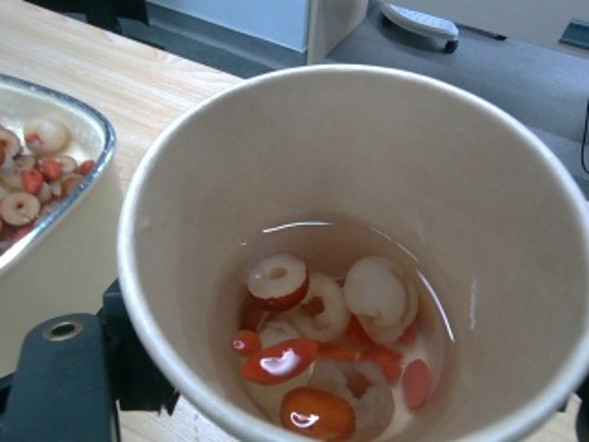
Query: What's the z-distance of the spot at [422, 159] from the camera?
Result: About 10.3 cm.
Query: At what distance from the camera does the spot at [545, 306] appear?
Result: About 7.4 cm.
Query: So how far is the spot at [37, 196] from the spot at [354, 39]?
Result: About 186.6 cm.
